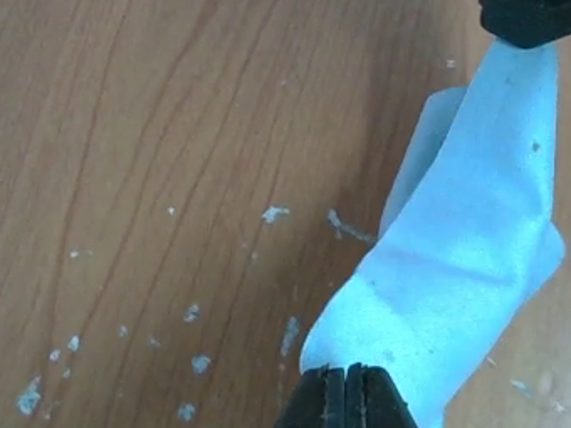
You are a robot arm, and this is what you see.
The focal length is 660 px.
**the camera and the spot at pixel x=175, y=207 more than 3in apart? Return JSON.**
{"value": true}

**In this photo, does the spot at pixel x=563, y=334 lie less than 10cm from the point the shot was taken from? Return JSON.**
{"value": false}

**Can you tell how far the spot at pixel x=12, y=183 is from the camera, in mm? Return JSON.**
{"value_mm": 194}

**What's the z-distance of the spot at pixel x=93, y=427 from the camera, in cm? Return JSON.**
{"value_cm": 17.4}

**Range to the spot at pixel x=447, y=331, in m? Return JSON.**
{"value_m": 0.129}

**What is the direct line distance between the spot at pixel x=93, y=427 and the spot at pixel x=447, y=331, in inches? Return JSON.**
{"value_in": 3.8}

